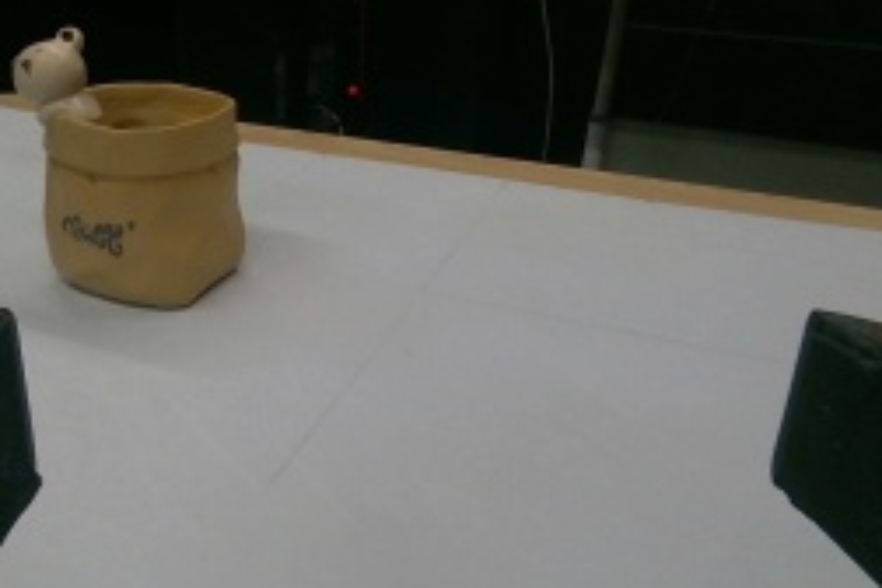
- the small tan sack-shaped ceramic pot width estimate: 7.6 cm
